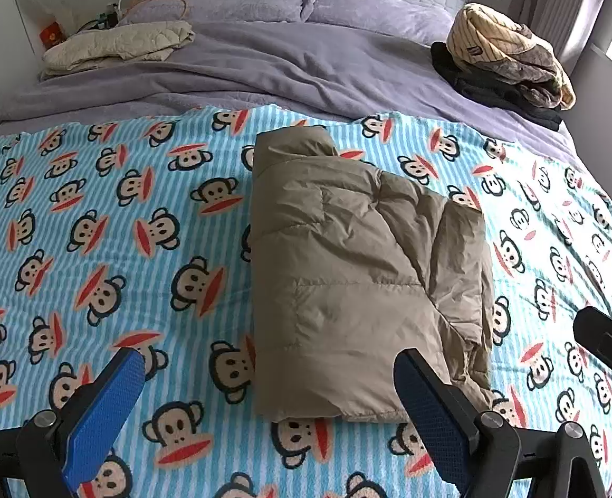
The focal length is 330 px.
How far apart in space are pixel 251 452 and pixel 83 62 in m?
1.01

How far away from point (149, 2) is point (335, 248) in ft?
4.98

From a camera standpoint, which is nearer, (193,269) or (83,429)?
(83,429)

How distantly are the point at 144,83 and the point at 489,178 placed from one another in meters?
0.80

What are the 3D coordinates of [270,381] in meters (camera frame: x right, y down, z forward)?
(-0.032, 0.128, 0.295)

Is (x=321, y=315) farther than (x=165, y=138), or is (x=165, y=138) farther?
(x=165, y=138)

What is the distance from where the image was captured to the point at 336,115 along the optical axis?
66.1 centimetres

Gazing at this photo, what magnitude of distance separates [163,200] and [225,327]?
0.24 metres

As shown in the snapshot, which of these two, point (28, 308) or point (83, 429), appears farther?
point (28, 308)

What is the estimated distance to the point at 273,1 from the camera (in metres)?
1.04

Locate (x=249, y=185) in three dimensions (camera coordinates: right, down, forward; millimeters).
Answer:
(-90, -104, 518)

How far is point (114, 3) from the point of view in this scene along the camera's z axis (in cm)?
117.5

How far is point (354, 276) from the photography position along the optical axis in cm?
32.4

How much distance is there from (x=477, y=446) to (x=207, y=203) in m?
0.49

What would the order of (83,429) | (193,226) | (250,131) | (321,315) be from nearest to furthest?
(83,429) < (321,315) < (193,226) < (250,131)

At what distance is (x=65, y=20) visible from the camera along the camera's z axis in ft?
3.92

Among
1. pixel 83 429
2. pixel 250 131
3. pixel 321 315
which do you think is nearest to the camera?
pixel 83 429

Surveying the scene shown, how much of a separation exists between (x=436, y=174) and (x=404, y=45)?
0.61 m

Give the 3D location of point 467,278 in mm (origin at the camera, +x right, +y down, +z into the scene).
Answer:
(188, 32, 344)

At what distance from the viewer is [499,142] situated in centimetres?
64.7

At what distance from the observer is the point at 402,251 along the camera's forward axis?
0.34 meters

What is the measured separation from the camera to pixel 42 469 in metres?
0.04

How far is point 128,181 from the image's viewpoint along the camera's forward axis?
498mm
